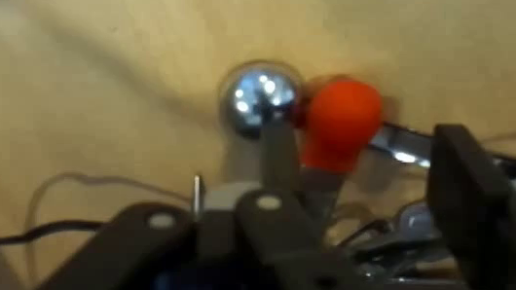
How wide do my fingers need to spread to hold the small red spoon at column 343, row 121 (m)?
Answer:
Approx. 0.017 m.
